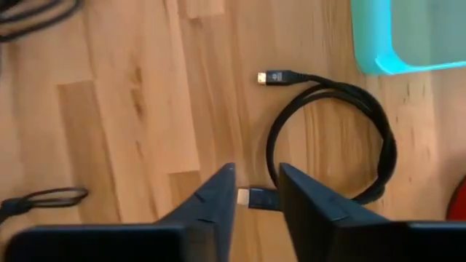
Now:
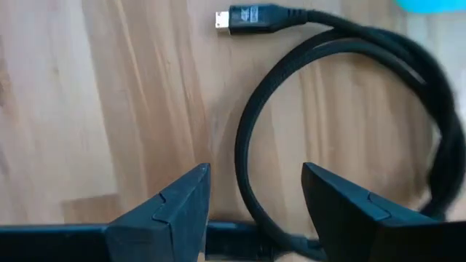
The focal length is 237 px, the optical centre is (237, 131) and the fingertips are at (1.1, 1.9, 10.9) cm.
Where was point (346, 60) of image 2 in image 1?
[330, 100]
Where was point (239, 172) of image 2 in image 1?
[269, 160]
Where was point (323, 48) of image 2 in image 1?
[316, 94]
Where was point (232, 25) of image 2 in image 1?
[267, 81]
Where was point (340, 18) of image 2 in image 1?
[325, 78]
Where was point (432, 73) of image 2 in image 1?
[376, 108]
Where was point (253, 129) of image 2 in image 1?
[276, 139]
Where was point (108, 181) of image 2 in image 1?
[195, 162]
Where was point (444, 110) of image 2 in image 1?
[384, 129]
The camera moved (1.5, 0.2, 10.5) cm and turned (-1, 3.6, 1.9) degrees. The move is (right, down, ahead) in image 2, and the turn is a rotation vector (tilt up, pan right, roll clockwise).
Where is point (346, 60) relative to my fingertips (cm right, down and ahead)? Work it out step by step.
In image 1: (330, 100)
Lens distortion: small
Corrected for the turn = (330, 100) rotated by (1, -3.6, -1.9) degrees = (312, 94)
Shift in x = 312 - 346 = -34 px
Pixels from centre = 312 - 237 = 75 px
Depth = (focal length * move right - pixels from centre * move ahead) / shift = (237 * 1.5 - 75 * 10.5) / (-34) = (355.5 - 787.5) / (-34) = -432 / (-34) = 12.7 cm
Right of the camera = (x - centre x) * depth / focal length = (346 - 237) * 12.7 / 237 = 5.8 cm
Down from the camera = (y - centre y) * depth / focal length = (60 - 131) * 12.7 / 237 = -3.8 cm
From the fingertips = (right, down, depth) - fingertips = (5.8, -3.8, 12.7) - (1.1, 1.9, 10.9) = (4.7, -5.7, 1.8) cm
Between the fingers? no
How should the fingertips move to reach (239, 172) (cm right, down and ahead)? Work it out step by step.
In image 1: (269, 160)
Lens distortion: small
Corrected for the turn = (269, 160) rotated by (1, -3.6, -1.9) degrees = (255, 155)
Shift in y = 155 - 172 = -17 px
Pixels from centre = 155 - 131 = 24 px
Depth = (focal length * move down - pixels from centre * move ahead) / shift = (237 * 0.2 - 24 * 10.5) / (-17) = (47.4 - 252) / (-17) = -204.6 / (-17) = 12.0 cm
Right of the camera = (x - centre x) * depth / focal length = (239 - 237) * 12.0 / 237 = 0.1 cm
Down from the camera = (y - centre y) * depth / focal length = (172 - 131) * 12.0 / 237 = 2.1 cm
From the fingertips = (right, down, depth) - fingertips = (0.1, 2.1, 12.0) - (1.1, 1.9, 10.9) = (-1.0, 0.2, 1.1) cm
Between the fingers? maybe
